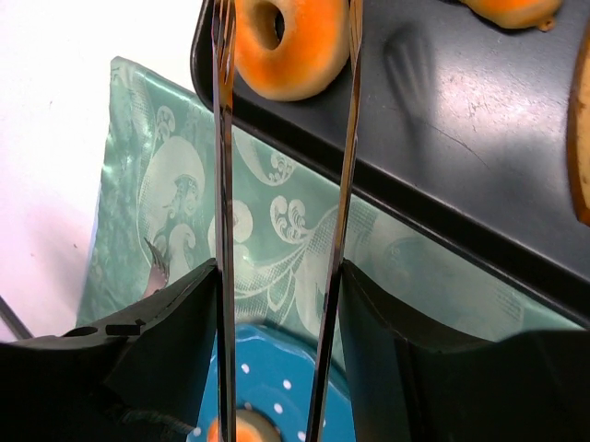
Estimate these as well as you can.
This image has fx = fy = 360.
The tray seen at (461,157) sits 7.9 inches from the camera.
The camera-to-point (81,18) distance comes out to 14.0 inches.
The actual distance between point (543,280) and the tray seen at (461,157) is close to 3.0 inches.
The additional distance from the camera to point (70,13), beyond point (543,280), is 7.1 inches.
